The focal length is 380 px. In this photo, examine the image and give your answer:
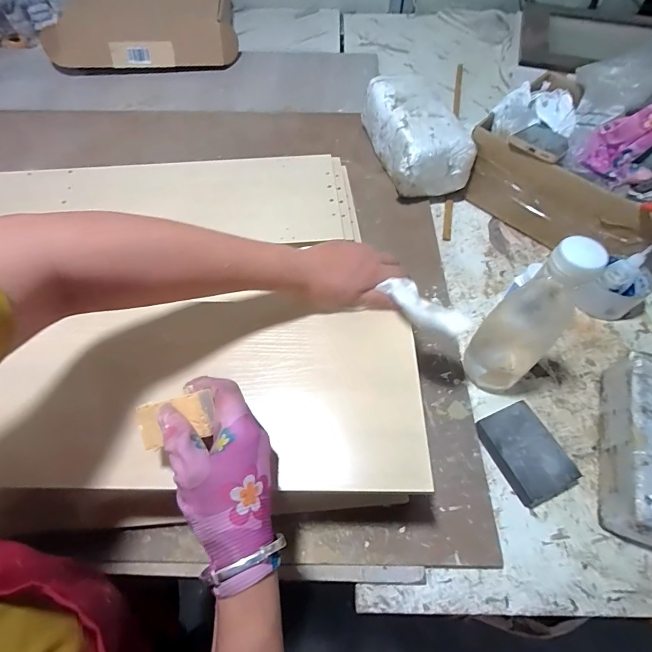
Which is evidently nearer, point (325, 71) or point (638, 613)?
point (638, 613)

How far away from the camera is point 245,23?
42.22 inches

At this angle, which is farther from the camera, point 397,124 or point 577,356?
point 397,124

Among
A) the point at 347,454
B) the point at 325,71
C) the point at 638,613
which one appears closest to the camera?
the point at 347,454

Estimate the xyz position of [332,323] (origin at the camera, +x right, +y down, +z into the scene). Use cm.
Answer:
(0.7, -0.3, 40.5)

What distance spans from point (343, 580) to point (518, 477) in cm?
21.7

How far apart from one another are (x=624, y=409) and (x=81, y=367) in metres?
0.591

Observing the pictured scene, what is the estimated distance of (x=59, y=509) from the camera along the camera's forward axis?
381 mm

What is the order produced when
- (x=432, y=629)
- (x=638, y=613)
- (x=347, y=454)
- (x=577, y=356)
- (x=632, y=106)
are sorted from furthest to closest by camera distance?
(x=432, y=629), (x=632, y=106), (x=577, y=356), (x=638, y=613), (x=347, y=454)

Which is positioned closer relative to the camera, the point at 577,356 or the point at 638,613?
the point at 638,613

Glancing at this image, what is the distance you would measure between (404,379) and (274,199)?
372 mm

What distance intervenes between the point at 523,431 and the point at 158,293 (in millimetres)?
420

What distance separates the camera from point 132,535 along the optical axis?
15.30 inches

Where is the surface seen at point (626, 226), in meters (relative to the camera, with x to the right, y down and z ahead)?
(0.418, -0.139, 0.522)

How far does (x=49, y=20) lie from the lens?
981 millimetres

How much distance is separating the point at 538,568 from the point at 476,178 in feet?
1.869

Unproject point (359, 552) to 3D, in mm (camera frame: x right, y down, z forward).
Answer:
(34, 231, 384)

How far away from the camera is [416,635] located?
41.82 inches

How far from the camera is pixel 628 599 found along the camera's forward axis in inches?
14.81

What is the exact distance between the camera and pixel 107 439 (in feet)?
1.118

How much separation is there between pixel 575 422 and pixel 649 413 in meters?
0.078

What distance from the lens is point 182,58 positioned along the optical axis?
882 millimetres

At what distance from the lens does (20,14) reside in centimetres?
98.2
